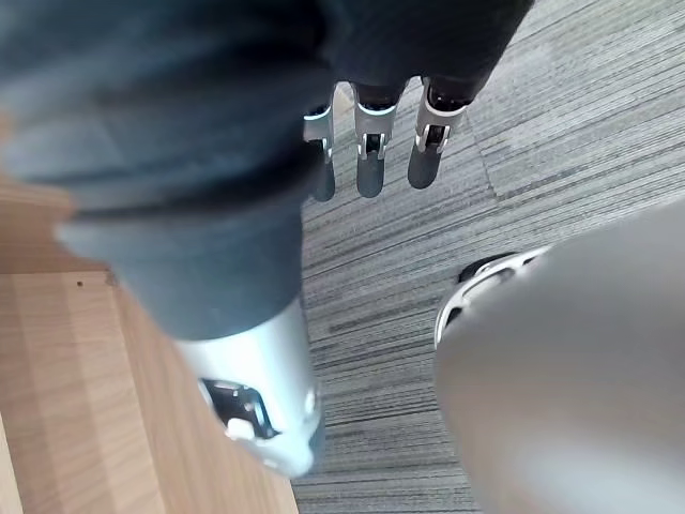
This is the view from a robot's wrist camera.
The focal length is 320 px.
From where this photo was taken, how far away is the spot at pixel (638, 244)?
[A] 19.5 cm
[B] 6.7 cm
[C] 13.6 cm
[D] 9.5 cm
=> C
What's the distance between the spot at pixel (279, 298) and the spot at pixel (417, 371)?
[A] 61.1 cm
[B] 28.3 cm
=> A
Guess how far the spot at pixel (279, 298) is from the lens.
[A] 5.8 cm
[B] 2.6 cm
[C] 12.5 cm
[D] 27.1 cm
=> A
Can you tell how much farther the camera is from the spot at pixel (529, 338) than from the spot at pixel (353, 54)?
[A] 0.7 cm
[B] 1.5 cm
[C] 3.2 cm
[D] 7.0 cm
=> D
Could you figure out which of the spot at pixel (417, 371) and the spot at pixel (280, 119) is farther away?
[A] the spot at pixel (280, 119)
[B] the spot at pixel (417, 371)
=> B
Could you estimate how far the spot at pixel (614, 297) is from the camera?
[A] 6.5 cm
[B] 12.0 cm
=> B
